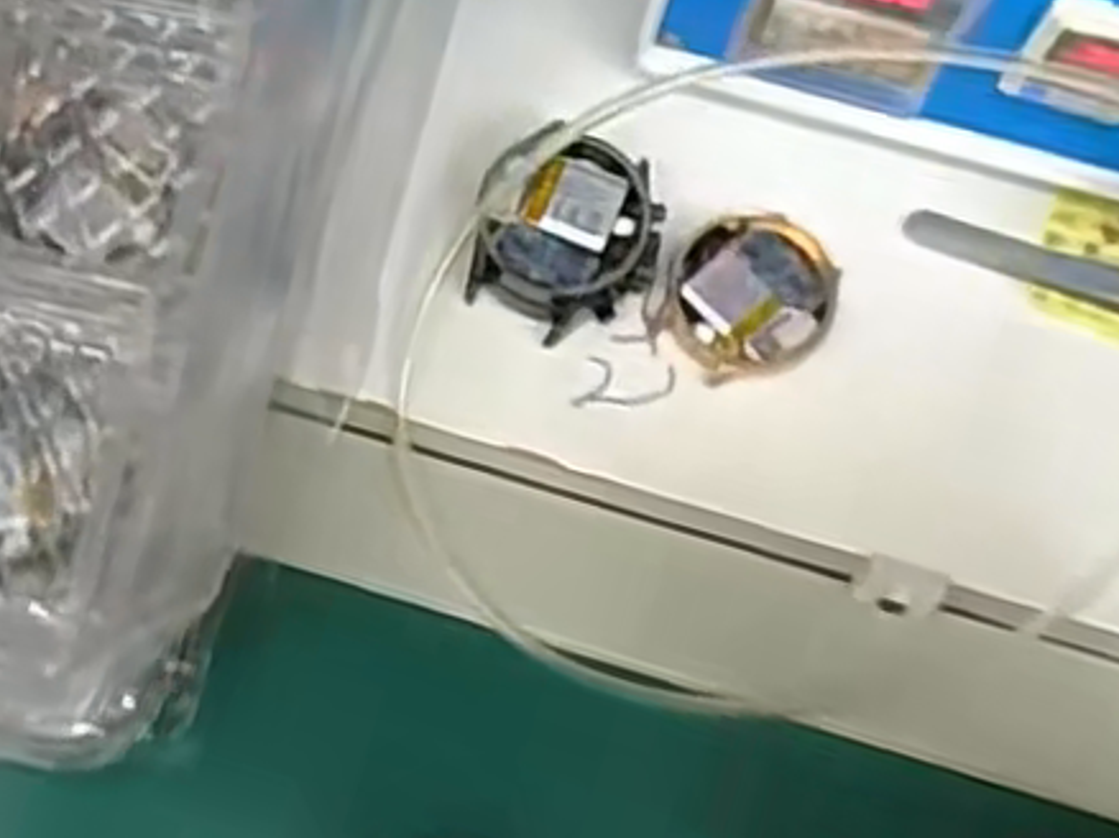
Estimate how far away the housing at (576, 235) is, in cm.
38.9
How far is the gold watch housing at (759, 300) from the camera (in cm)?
39.3
